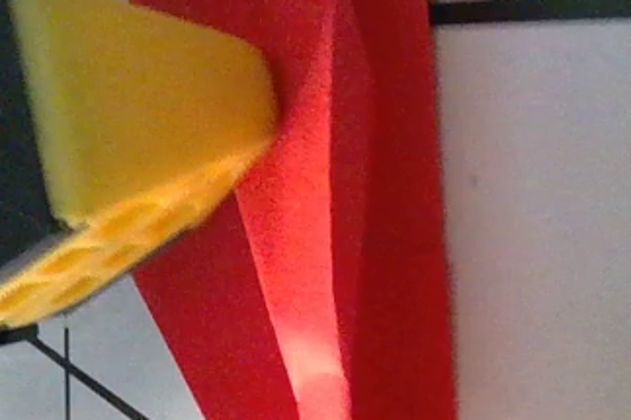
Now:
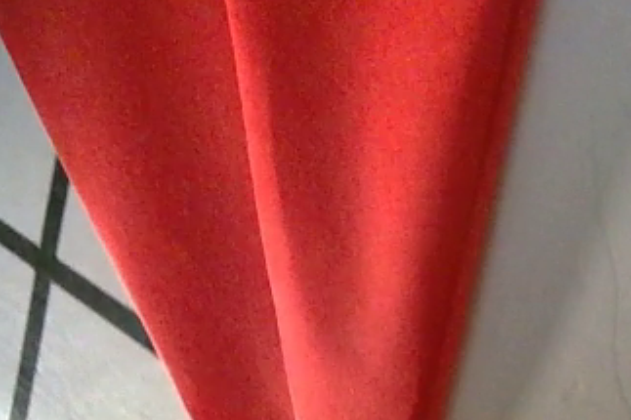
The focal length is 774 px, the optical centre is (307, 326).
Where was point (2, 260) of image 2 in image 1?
out of view
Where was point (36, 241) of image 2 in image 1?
out of view
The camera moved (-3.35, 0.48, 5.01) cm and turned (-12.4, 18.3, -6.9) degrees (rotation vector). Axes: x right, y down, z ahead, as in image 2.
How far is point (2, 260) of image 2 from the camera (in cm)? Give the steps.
In image 1: out of view, so can't triangulate
Estimated depth ≈ 12.1 cm
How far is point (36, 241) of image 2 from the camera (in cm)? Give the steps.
In image 1: out of view, so can't triangulate
Estimated depth ≈ 11.5 cm
